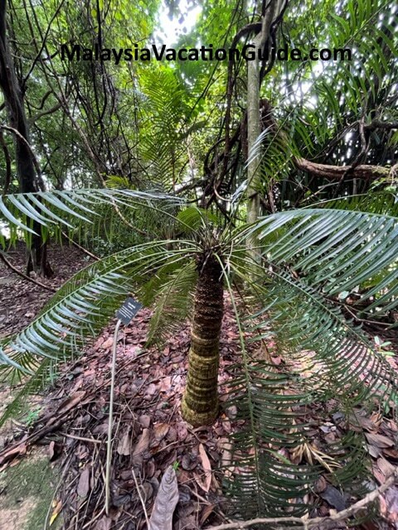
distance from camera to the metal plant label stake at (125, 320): 91 centimetres
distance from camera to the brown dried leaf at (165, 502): 85 centimetres
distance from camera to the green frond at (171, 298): 117 centimetres
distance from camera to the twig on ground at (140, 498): 88 centimetres
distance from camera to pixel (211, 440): 103 centimetres
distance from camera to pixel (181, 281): 113 centimetres
